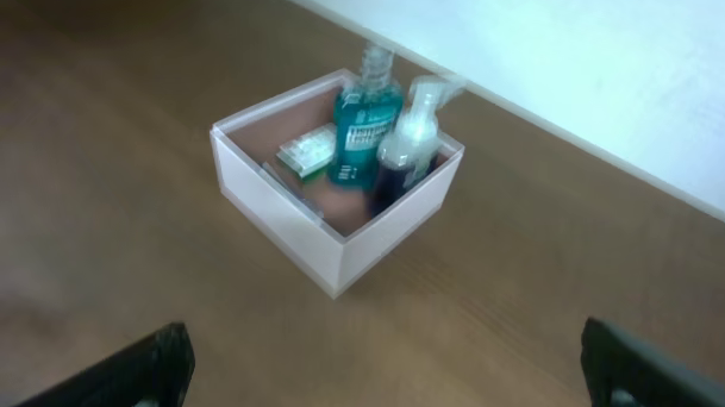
the blue mouthwash bottle seen at (372, 100) ahead of fingertips along the gripper's pointing direction - 33.3 cm
lateral gap from the gripper to the blue mouthwash bottle seen at (372, 100) - Left: 0.8 cm
in-hand camera vertical offset from the gripper axis to the blue mouthwash bottle seen at (372, 100) - Up: 0.1 cm
